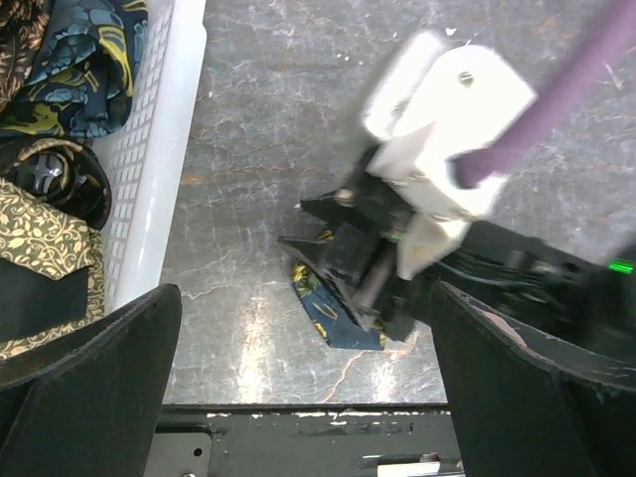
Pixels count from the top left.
Give an estimate of the distance between the spot at pixel [610, 222] and the spot at pixel [178, 56]. Answer in millimeters. Format: JSON
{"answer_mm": 513}
Give an estimate of the distance between the spot at pixel [422, 244] and the spot at pixel [613, 183]. Answer in millimeters. Format: JSON
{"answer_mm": 477}
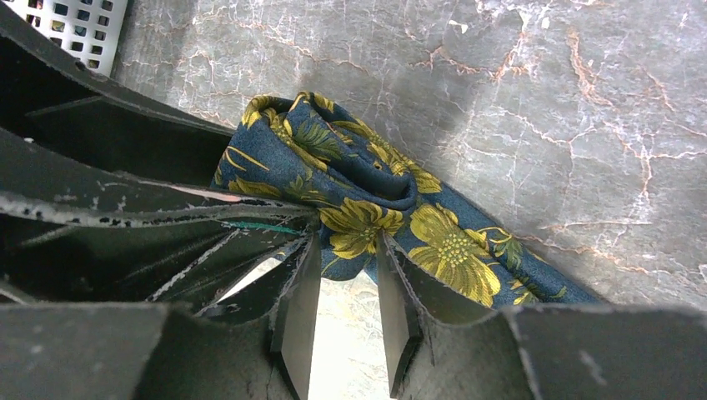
Give an estimate of the distance between the spot at pixel [287, 87] and the spot at pixel [76, 173]. Answer in millimeters. Format: JSON
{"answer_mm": 136}
Give an estimate of the distance between the spot at pixel [704, 223] and the spot at pixel [32, 179]. Answer in millimeters. Format: JSON
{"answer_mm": 193}
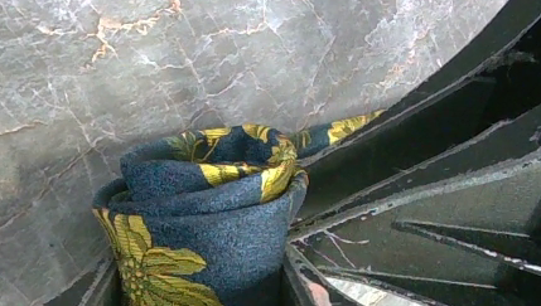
Give an estimate of the distance between the spot at pixel [240, 117] and the spot at pixel [468, 168]. Answer in millimeters. Format: JSON
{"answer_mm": 83}
Give an estimate of the distance between the spot at pixel [332, 171] and the spot at pixel [38, 126]. Answer in millimeters. Format: JSON
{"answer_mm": 93}
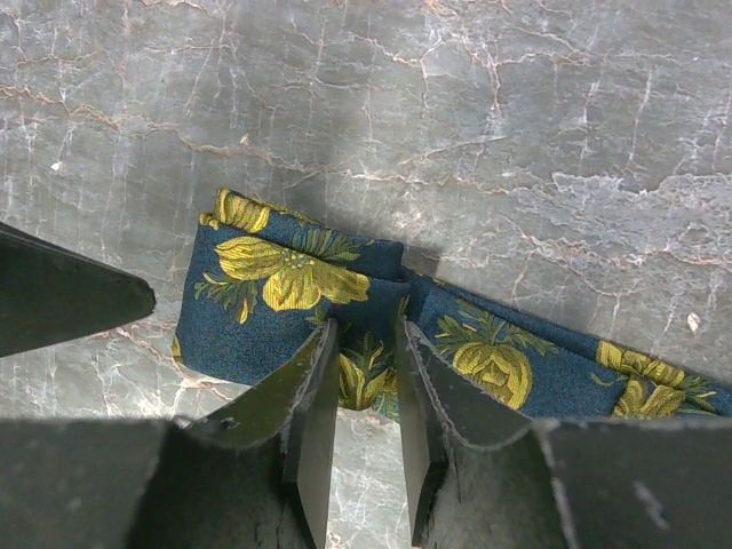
Give an estimate of the distance between the spot at pixel [117, 372] and the spot at pixel [725, 386]. Answer in millimeters. Format: JSON
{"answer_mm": 233}
Give an estimate of the distance between the spot at pixel [253, 177] and the spot at pixel [151, 96]. Answer in millimeters. Format: JSON
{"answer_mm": 64}
